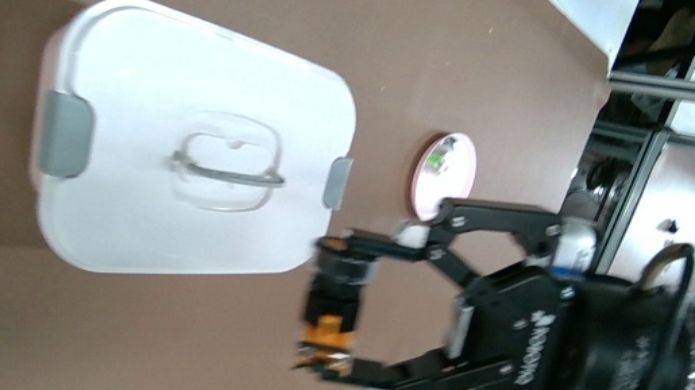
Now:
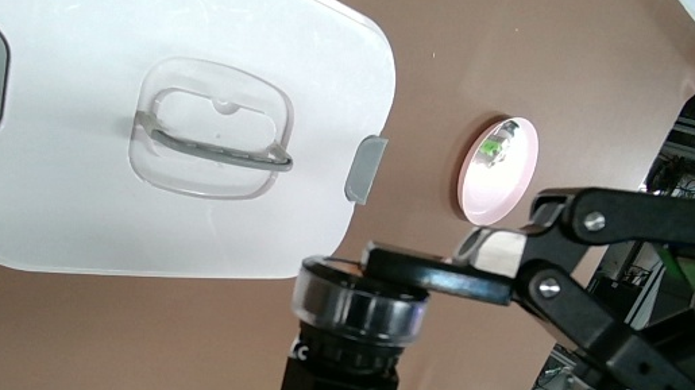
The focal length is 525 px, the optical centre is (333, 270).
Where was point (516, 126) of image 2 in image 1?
[455, 140]
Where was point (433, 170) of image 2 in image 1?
[390, 182]
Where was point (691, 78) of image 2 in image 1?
[600, 91]
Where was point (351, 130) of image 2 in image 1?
[325, 154]
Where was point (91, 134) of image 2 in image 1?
[144, 169]
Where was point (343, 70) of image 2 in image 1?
[316, 111]
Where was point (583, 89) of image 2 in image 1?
[509, 106]
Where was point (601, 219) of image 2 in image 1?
moved
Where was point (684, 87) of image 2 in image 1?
[595, 98]
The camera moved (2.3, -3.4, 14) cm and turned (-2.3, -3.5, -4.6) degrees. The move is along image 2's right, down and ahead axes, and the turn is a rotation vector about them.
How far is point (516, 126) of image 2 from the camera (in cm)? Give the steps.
Same point in image 1: (455, 140)
Lens distortion: small
Without the rotation = (455, 140) rotated by (2.3, 3.5, 4.6) degrees = (502, 127)
Parallax in x = 502 - 516 = -14 px
Pixels from centre = 502 - 333 = 169 px
Depth = (focal length * move right - pixels from centre * move ahead) / parallax = (525 * 2.3 - 169 * 14) / (-14) = (1207.5 - 2366) / (-14) = -1158.5 / (-14) = 82.8 cm
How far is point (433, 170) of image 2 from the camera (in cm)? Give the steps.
Same point in image 1: (390, 182)
Lens distortion: small
Without the rotation = (390, 182) rotated by (2.3, 3.5, 4.6) degrees = (431, 166)
Parallax in y = 166 - 170 = -4 px, too small to triangulate
Depth ~ 78.5 cm
